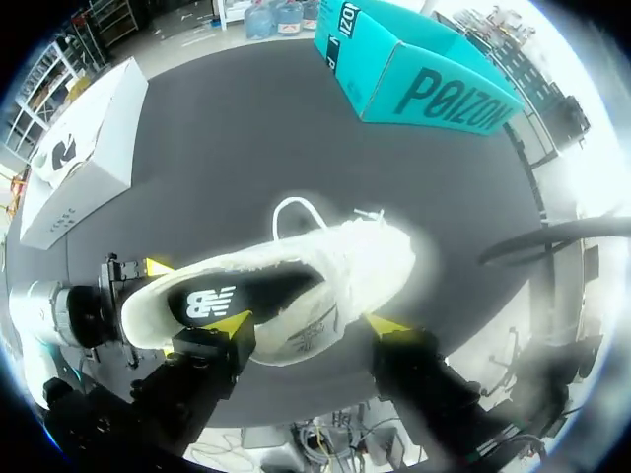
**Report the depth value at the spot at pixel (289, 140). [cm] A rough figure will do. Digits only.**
26

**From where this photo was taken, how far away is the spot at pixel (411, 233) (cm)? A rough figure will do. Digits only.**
26

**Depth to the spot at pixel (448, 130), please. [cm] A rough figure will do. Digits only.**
31

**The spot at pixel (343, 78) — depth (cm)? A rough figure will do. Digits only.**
27

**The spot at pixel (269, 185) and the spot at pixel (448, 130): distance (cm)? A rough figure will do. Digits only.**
37

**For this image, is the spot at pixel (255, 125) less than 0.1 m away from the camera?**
no

